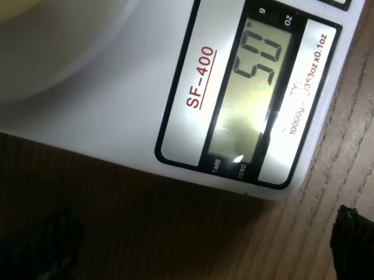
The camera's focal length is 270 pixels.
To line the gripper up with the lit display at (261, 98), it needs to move 0.02 m to the right.
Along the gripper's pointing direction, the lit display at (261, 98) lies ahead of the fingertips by 0.03 m.
